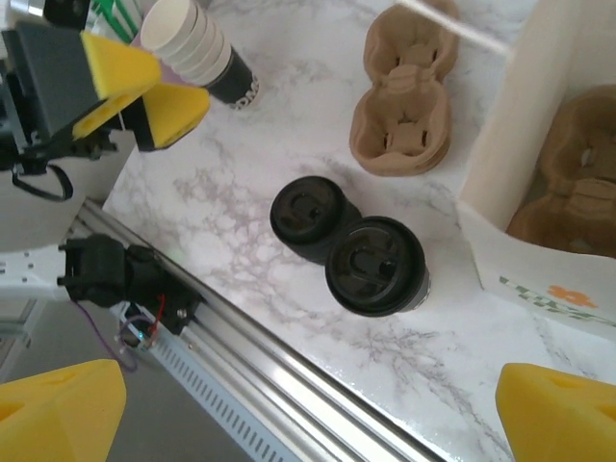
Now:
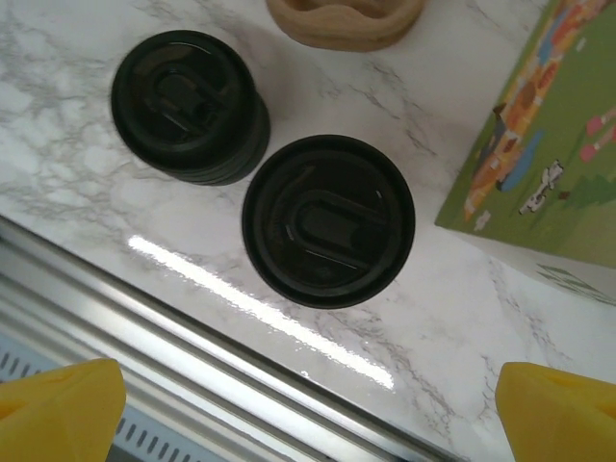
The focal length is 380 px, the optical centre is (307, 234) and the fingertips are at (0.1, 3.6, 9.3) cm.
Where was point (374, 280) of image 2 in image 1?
[391, 291]
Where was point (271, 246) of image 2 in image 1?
[337, 276]
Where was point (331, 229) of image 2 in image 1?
[369, 263]
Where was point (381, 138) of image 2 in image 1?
[436, 228]
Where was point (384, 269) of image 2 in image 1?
[397, 285]
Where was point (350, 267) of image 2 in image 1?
[378, 284]
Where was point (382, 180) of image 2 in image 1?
[397, 235]
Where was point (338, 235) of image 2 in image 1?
[372, 267]
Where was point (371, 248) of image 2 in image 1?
[389, 273]
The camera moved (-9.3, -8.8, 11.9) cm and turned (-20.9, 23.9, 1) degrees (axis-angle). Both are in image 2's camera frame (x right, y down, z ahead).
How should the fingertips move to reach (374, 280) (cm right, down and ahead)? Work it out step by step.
In image 1: (391, 291)
Lens distortion: small
Corrected for the turn = (391, 291) rotated by (20.9, -23.9, -1) degrees = (228, 149)
Shift in x = 228 - 374 = -146 px
Pixels from centre = 228 - 307 = -79 px
Depth = (focal length × move right - pixels from centre × move ahead) / shift = (380 × (-9.3) - (-79) × 11.9) / (-146) = (-3534 - (-940.1)) / (-146) = -2593.9 / (-146) = 17.8 cm
Right of the camera = (x - centre x) × depth / focal length = (374 - 307) × 17.8 / 380 = 3.1 cm
Down from the camera = (y - centre y) × depth / focal length = (280 - 234) × 17.8 / 380 = 2.2 cm
Offset = (right, down, depth) - fingertips = (3.1, 2.2, 17.8) - (0.1, 3.6, 9.3) = (3.0, -1.4, 8.5) cm
Between the fingers? no
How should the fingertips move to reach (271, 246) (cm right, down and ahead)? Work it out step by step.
In image 1: (337, 276)
Lens distortion: small
Corrected for the turn = (337, 276) rotated by (20.9, -23.9, -1) degrees = (169, 132)
Shift in y = 132 - 246 = -114 px
Pixels from centre = 132 - 234 = -102 px
Depth = (focal length × move down - pixels from centre × move ahead) / shift = (380 × (-8.8) - (-102) × 11.9) / (-114) = (-3344 - (-1213.8)) / (-114) = -2130.2 / (-114) = 18.7 cm
Right of the camera = (x - centre x) × depth / focal length = (271 - 307) × 18.7 / 380 = -1.8 cm
Down from the camera = (y - centre y) × depth / focal length = (246 - 234) × 18.7 / 380 = 0.6 cm
Offset = (right, down, depth) - fingertips = (-1.8, 0.6, 18.7) - (0.1, 3.6, 9.3) = (-1.9, -3.0, 9.4) cm
Between the fingers? no
